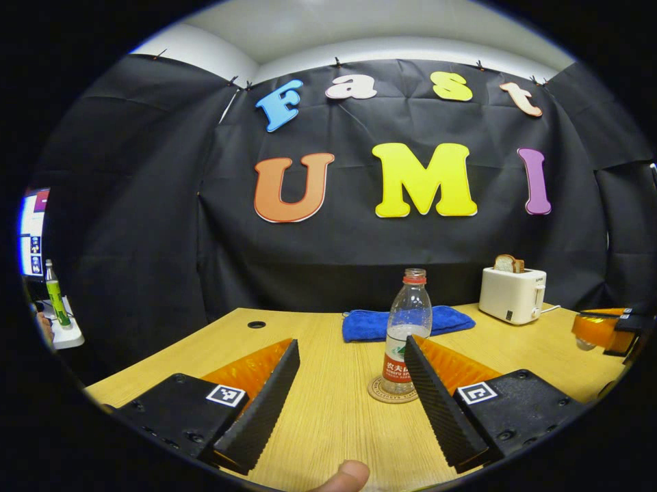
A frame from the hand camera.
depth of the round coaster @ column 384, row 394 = 9.4 in
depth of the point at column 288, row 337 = 18.5 in
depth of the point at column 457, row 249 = 22.8 in
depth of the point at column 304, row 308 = 26.9 in
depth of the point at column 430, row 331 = 9.2 in
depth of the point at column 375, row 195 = 25.3 in
